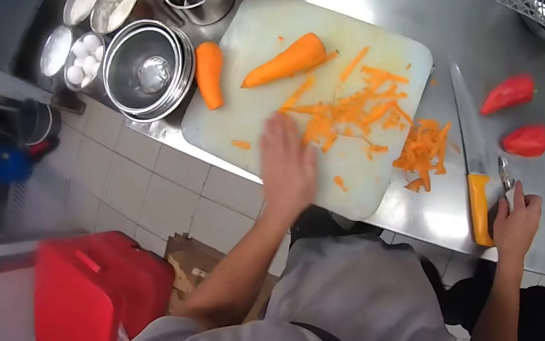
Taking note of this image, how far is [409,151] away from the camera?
1.670 feet

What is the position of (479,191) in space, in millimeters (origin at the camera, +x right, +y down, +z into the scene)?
(368, 47, 470)

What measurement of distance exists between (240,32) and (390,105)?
314 millimetres

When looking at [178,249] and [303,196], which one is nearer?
[303,196]

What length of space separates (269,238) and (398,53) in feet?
1.298

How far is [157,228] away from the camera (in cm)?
155.8

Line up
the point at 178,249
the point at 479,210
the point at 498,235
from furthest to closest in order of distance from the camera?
the point at 178,249 → the point at 479,210 → the point at 498,235

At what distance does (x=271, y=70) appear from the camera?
510mm

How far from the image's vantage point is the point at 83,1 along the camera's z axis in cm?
72.2

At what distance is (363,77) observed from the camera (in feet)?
1.676

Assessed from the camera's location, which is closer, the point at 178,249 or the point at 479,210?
the point at 479,210

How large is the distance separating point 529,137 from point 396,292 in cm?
39.1

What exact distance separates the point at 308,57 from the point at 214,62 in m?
0.168

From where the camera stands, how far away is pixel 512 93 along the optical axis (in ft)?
1.443

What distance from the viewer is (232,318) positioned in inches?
16.73

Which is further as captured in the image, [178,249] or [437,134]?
[178,249]

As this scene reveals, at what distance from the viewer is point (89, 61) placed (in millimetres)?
677

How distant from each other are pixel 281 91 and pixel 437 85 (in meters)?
0.297

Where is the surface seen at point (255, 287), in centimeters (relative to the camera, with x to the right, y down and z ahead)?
(-2.9, 17.7, 44.8)

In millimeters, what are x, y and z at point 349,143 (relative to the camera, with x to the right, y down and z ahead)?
(129, -44, 511)

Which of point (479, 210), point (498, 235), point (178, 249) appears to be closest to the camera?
point (498, 235)

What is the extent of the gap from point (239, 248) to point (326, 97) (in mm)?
287

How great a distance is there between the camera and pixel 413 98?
0.495 meters
